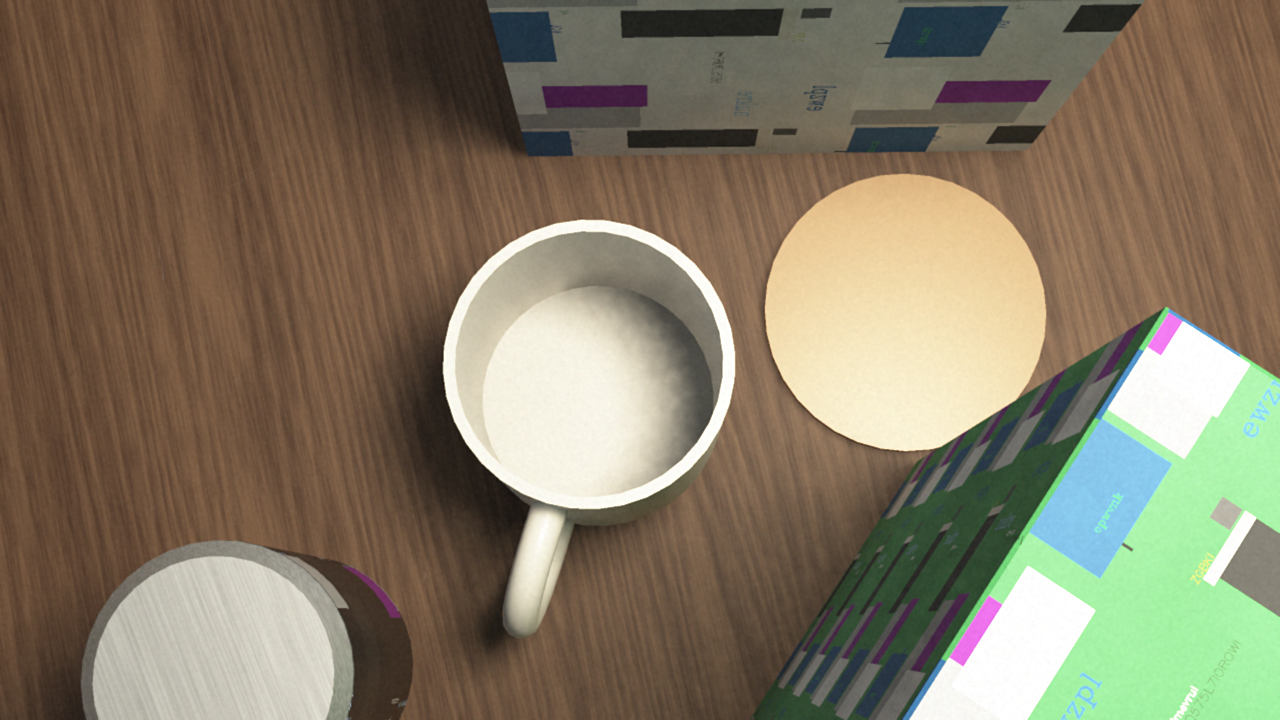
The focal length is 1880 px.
Depth-wise, the point at 1012,290 exceeds the point at 187,640 by 0.13 m.
Measured in 3D, the distance from the mug at 586,385 to the coaster at 904,312 is 0.10 m.
The mug at 586,385 is at a depth of 0.58 m.
For the coaster at 904,312 versus the point at 1049,442, the deeper object is the coaster at 904,312.
Measured from the camera, the point at 916,418 is 0.58 m away.
Measured in 3D, the distance from the point at 1118,203 to the point at 1049,442 is 0.28 m.
The point at 950,270 sits 0.58 m from the camera.
